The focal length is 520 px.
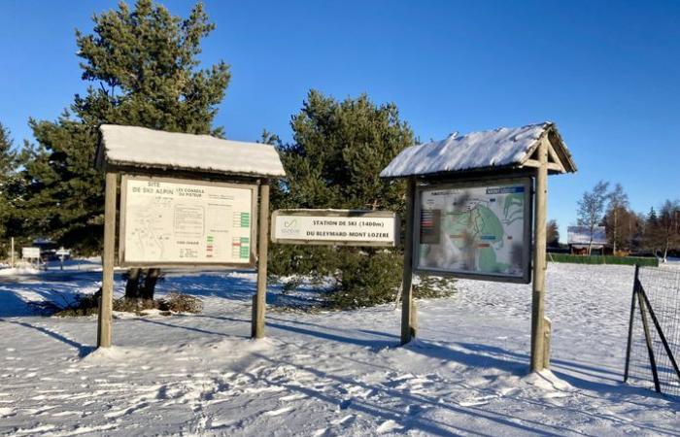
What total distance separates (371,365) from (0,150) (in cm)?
5539

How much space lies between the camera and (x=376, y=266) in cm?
1366

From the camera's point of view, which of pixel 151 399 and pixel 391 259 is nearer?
pixel 151 399

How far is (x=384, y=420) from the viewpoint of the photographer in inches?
192

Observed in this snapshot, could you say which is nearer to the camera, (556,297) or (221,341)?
(221,341)

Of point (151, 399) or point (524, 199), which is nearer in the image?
point (151, 399)

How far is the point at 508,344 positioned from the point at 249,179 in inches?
206

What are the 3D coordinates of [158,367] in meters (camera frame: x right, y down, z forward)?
(-2.39, 1.97, 6.87)

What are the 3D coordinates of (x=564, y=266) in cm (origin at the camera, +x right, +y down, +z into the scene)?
(1745, 373, 4044)

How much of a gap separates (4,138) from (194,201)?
55676mm

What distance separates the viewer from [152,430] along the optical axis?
15.0 feet

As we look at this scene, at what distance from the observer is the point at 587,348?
336 inches

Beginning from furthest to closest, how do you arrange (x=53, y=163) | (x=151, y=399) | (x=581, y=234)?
(x=581, y=234), (x=53, y=163), (x=151, y=399)

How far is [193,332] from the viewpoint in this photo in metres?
9.48

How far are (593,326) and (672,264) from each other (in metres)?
47.4

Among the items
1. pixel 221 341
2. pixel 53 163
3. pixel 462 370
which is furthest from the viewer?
pixel 53 163

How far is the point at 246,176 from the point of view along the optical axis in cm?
863

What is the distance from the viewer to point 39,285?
23.9 meters

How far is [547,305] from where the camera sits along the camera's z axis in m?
15.4

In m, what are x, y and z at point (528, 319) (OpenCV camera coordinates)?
(4.29, 2.30, 11.82)

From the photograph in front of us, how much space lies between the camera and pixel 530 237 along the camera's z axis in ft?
21.9

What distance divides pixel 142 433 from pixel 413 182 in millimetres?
5262

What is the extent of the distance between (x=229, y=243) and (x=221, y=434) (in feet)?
14.2
